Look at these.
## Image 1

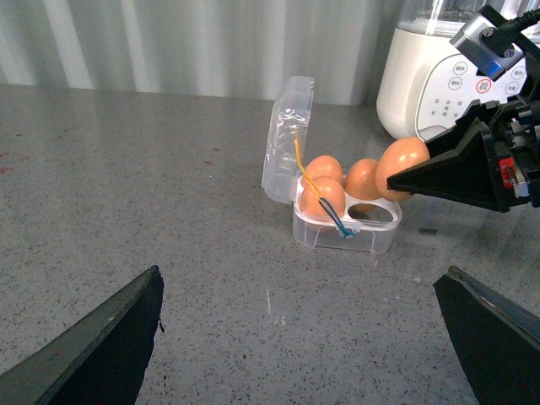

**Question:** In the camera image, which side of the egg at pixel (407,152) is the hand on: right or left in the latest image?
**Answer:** Left

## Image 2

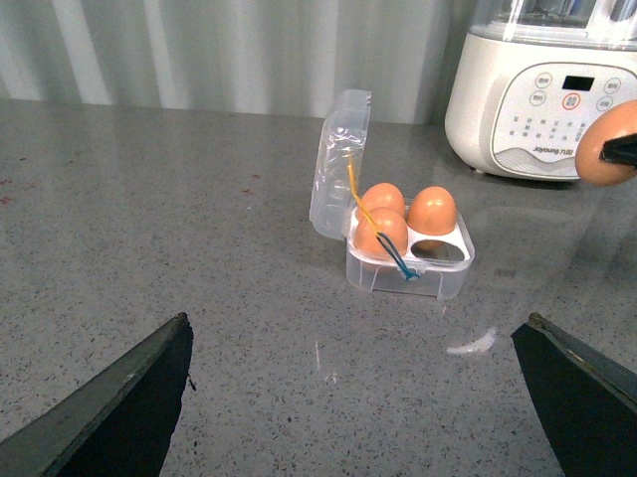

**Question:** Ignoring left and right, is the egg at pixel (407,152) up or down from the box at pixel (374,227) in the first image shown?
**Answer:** Up

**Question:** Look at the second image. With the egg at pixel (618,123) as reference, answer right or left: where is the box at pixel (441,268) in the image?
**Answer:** Left

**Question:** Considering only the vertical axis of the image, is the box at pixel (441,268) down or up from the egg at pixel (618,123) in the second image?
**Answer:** Down

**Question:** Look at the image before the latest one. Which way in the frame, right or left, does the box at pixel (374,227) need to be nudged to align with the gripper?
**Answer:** Left

